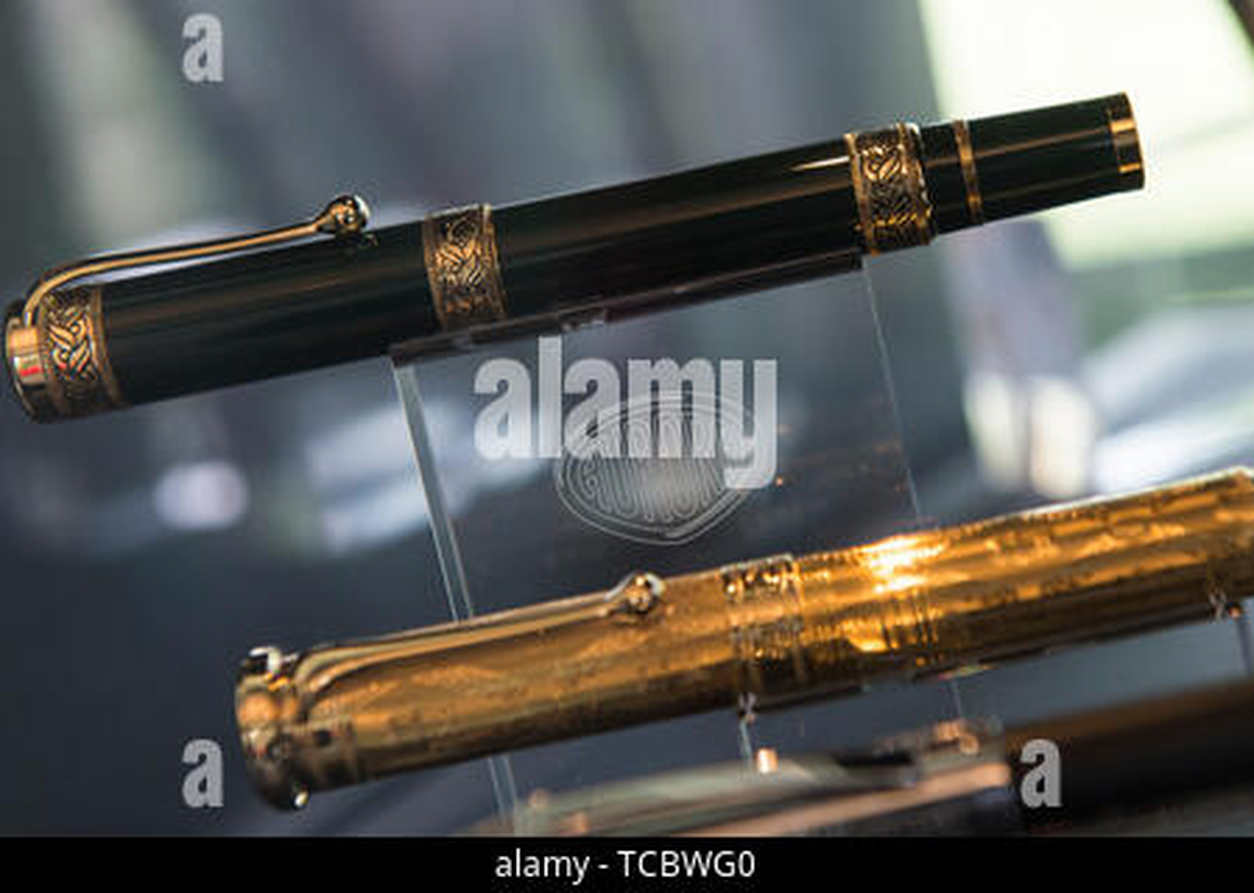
- the gold trim ring @ (x=889, y=188) camera distance (centimetres): 26
- the gold pen clip @ (x=325, y=224) depth (centimetres): 27
- line length the gold trim ring @ (x=889, y=188) to the gold end cap @ (x=269, y=729) (centimetres): 10
- the pen resting on stand @ (x=540, y=255) z distance from camera (centimetres): 27
